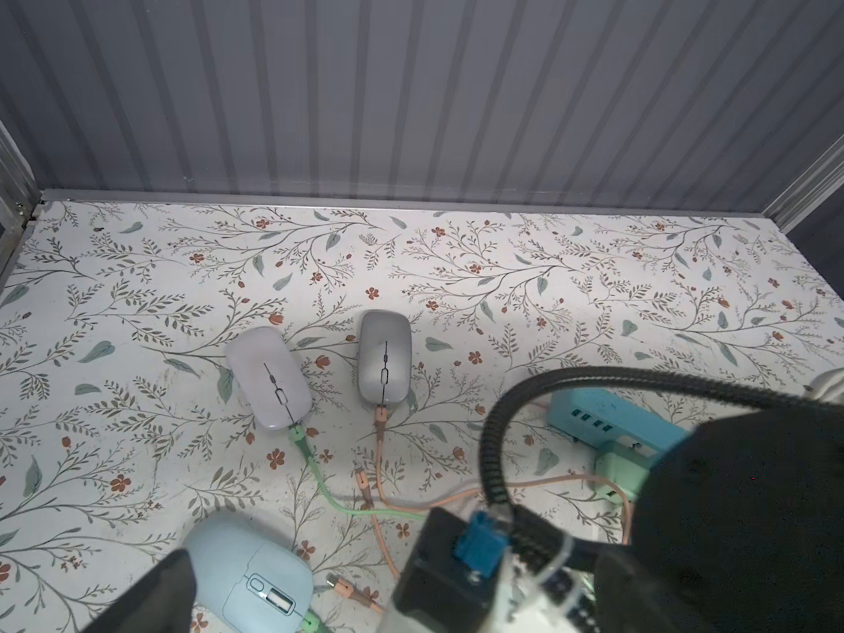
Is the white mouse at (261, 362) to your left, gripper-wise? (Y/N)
Y
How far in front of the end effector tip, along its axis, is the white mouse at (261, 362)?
27.9 centimetres
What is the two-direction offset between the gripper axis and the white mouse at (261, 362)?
left: 12.6 centimetres / down: 11.0 centimetres
